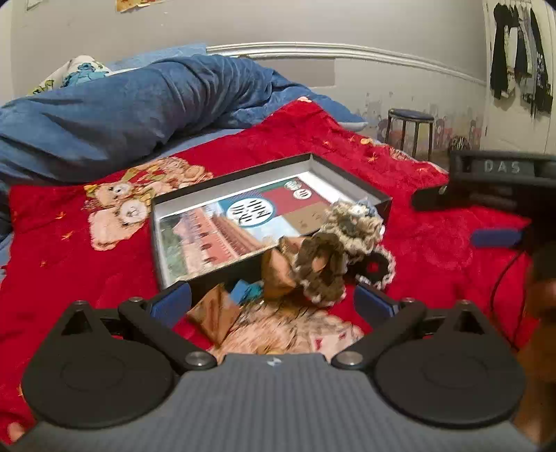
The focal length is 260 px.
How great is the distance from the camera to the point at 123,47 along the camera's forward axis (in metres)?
0.877

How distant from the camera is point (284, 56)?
1186mm

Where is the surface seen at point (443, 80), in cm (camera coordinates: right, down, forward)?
(141.4, -118.4, 160.2)

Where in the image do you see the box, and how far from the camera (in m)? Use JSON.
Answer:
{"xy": [271, 209], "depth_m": 0.408}

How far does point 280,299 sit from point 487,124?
10.410 feet

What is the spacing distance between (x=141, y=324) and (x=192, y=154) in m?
0.652

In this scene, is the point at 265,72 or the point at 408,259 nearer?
the point at 408,259

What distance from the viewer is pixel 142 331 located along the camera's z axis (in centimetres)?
7.0

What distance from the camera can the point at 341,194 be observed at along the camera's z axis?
435 mm

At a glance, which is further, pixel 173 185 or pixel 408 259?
pixel 173 185

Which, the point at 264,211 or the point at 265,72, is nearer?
the point at 264,211

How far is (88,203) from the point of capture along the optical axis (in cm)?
47.0

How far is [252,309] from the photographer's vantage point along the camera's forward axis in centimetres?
25.9

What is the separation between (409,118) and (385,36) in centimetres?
62.8

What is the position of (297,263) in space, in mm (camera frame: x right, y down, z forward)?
(21, 40, 246)

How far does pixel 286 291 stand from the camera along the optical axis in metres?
0.250

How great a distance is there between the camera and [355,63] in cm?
132.4

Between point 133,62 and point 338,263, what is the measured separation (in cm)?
128.1
